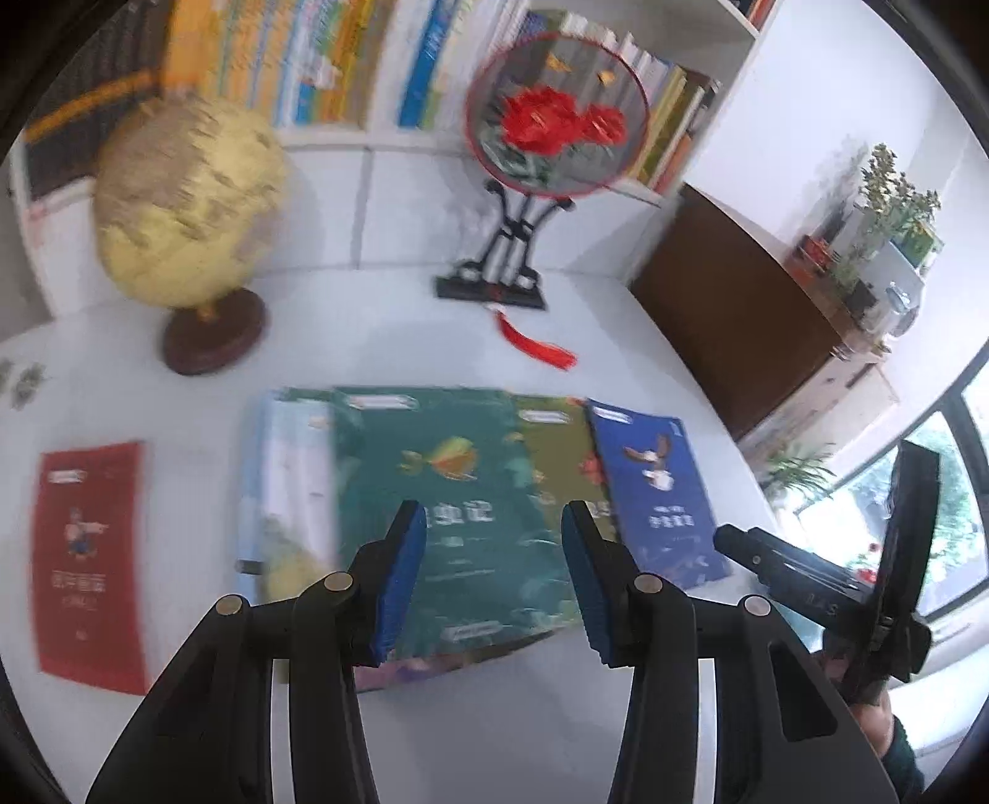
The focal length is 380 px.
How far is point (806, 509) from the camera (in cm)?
121.6
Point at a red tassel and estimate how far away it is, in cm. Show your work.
Position in the image: (547, 353)
Endpoints: (497, 322), (572, 367)
Size in pixels = sqrt((572 - 497)^2 + (367 - 322)^2) = 87 px
True size: about 11.1 cm
Depth = focal length * true size / size in pixels = 380 * 11.1 / 87 = 48.5 cm
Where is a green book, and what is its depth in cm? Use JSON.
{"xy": [492, 582], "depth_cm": 25.7}
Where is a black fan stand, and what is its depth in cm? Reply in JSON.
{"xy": [468, 283], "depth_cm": 48.3}
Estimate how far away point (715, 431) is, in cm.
49.8
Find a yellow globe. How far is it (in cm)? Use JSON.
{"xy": [207, 219], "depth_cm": 18.2}
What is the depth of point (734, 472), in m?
0.459
